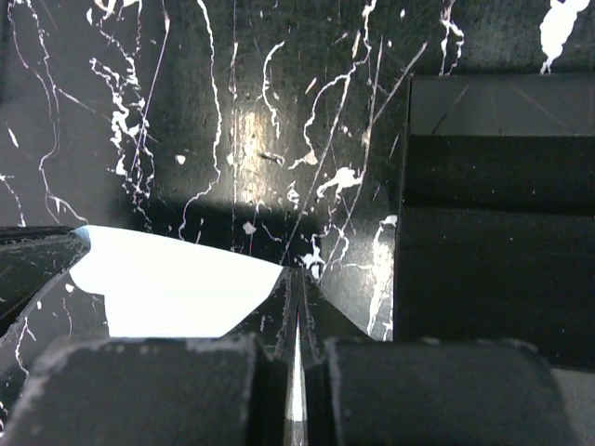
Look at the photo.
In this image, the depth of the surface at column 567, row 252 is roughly 16 cm.
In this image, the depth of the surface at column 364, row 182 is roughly 17 cm.
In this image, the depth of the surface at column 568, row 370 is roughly 14 cm.
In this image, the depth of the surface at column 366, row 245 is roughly 18 cm.
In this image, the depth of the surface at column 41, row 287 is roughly 17 cm.
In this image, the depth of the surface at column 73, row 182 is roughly 20 cm.
